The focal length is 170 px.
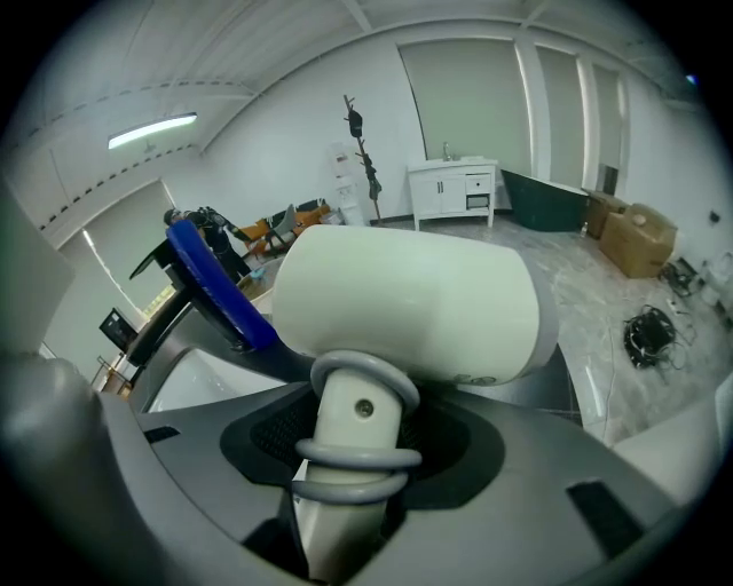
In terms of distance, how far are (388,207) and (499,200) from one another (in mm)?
1488

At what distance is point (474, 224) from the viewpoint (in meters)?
1.760

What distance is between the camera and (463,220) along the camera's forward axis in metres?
1.902

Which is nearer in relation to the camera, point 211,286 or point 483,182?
point 211,286

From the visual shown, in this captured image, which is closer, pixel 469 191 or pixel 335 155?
pixel 469 191

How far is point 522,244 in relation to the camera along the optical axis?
1.297m

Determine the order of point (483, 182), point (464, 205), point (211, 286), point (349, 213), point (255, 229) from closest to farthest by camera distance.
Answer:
point (211, 286) < point (483, 182) < point (464, 205) < point (349, 213) < point (255, 229)

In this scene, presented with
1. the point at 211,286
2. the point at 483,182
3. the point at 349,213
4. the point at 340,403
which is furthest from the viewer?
the point at 349,213

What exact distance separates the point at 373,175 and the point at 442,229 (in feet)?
3.267

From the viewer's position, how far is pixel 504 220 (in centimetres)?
167.0

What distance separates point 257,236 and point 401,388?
3.545 m

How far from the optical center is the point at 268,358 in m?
0.199

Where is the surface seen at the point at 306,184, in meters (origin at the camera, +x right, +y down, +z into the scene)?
(-0.908, -1.729, 2.336)

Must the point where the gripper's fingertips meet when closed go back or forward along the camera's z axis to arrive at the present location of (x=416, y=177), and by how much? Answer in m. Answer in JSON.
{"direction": "forward", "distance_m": 1.501}

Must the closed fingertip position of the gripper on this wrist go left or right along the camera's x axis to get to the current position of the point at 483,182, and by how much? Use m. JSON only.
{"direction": "right", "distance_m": 1.243}

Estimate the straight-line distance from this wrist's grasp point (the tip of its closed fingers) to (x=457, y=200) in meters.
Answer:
2.153

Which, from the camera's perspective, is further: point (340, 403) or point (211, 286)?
point (211, 286)

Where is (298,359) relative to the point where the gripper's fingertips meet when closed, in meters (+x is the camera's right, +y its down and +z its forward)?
(-0.070, 0.022, 0.080)

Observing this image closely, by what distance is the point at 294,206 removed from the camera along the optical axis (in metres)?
2.619

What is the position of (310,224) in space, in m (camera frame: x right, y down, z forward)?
(-0.743, -0.980, 2.221)

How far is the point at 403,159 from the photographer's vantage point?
6.019 ft

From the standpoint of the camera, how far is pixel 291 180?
7.596 ft

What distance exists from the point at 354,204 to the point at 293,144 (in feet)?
4.401

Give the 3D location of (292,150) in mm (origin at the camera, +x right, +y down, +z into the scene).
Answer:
(-1066, -2150, 1991)

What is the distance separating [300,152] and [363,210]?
1296mm

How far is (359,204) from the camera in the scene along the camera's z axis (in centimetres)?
216.0

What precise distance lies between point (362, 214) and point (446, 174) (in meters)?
1.184
